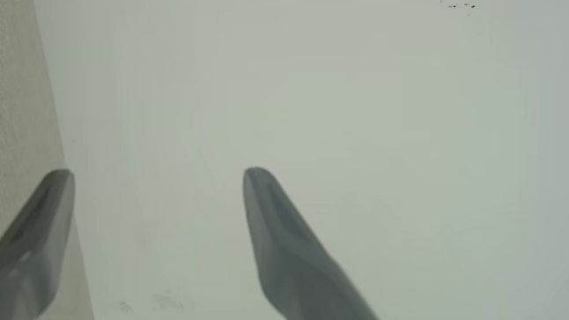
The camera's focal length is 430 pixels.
(1) Along the viewing direction, how far away is the spot at (x=255, y=194)? Give it in mm.
Solution: 99
(2) Along the viewing direction, how far away is the spot at (x=150, y=234)? Give it in mm.
Solution: 776
(3) Along the viewing direction, how far away is the spot at (x=476, y=264)? Give it in mm.
Solution: 940
(4) Along the viewing direction, how far away is the spot at (x=88, y=15)? Give it in mm.
Solution: 528
(5) Along the viewing direction, how far away is the spot at (x=158, y=294)? Give it in mm.
Solution: 880
(6) Along the viewing direction, how far away is the spot at (x=550, y=279)? Give it in mm.
Solution: 994
(7) What distance is the spot at (x=27, y=78) from the camera at? Give it in mm.
Solution: 295
(8) need distance the spot at (x=476, y=264) to the spot at (x=27, y=78)
Give it in mm.
Solution: 889
